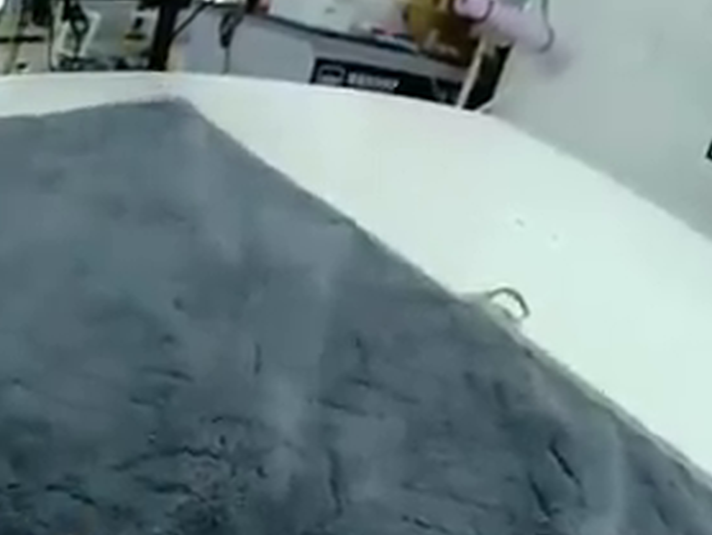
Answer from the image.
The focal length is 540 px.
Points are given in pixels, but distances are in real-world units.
spatial distance the spot at pixel x=452, y=88 to the spot at pixel x=88, y=236	269.0 cm
the spot at pixel x=421, y=508 z-depth	15.3 cm
depth at the spot at pixel x=300, y=415	17.4 cm
farthest of the spot at pixel x=170, y=456 and the spot at pixel x=426, y=85	the spot at pixel x=426, y=85
the spot at pixel x=88, y=236 or the spot at pixel x=554, y=75 nearer camera	the spot at pixel x=88, y=236
distance between the spot at pixel x=426, y=85 and the spot at pixel x=170, y=456	269.1 cm
